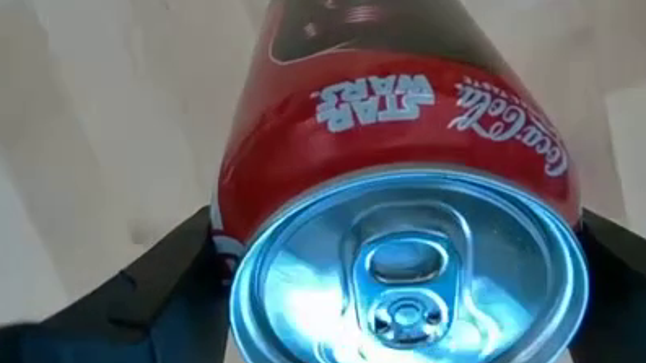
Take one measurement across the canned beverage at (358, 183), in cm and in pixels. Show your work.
Real size ≈ 5.5 cm
Edges: (214, 200), (568, 159)
Size in the image = √((568 - 214)² + (200 - 159)²) = 356 px
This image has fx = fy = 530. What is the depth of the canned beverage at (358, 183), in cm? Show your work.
Depth = focal length · real size / size in the image = 530 · 5.5 / 356 = 8.2 cm
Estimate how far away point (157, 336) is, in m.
0.069
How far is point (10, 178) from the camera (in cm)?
26.4
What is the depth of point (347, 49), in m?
0.089
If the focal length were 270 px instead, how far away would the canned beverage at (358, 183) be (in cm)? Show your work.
Depth = focal length · real size / size in the image = 270 · 5.5 / 356 = 4.2 cm
